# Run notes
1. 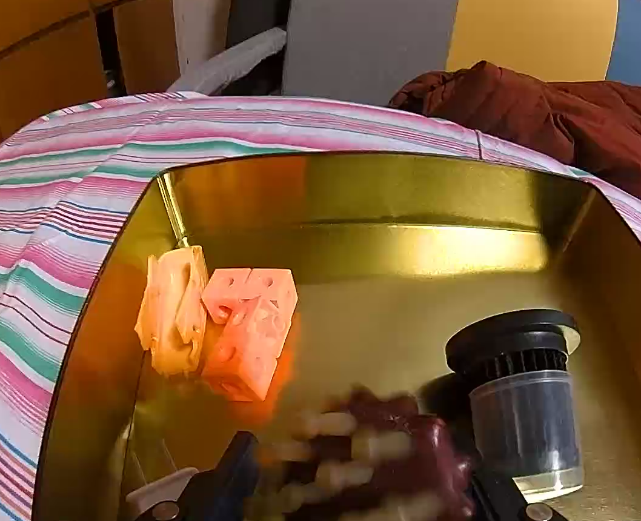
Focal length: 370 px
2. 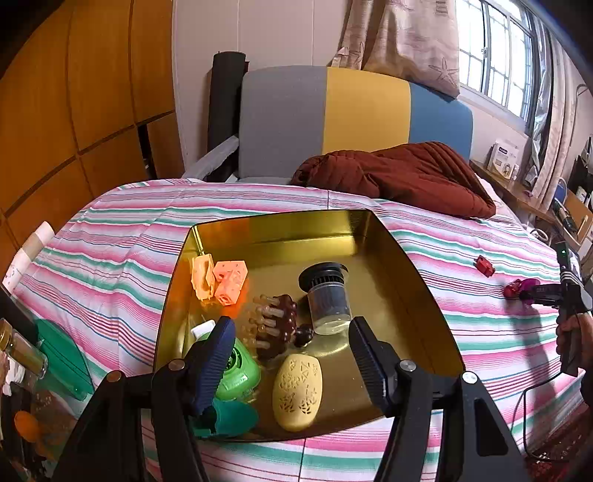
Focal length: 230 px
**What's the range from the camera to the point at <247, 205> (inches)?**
17.1 in

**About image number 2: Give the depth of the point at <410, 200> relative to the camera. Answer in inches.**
18.0 in

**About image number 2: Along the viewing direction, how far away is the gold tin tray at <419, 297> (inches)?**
9.0 in

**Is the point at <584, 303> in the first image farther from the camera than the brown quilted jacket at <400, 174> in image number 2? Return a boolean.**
false

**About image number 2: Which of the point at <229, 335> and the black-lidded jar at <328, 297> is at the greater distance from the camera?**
the black-lidded jar at <328, 297>

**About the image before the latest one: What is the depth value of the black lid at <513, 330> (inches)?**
4.6 in

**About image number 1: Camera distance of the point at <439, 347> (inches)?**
6.7 in

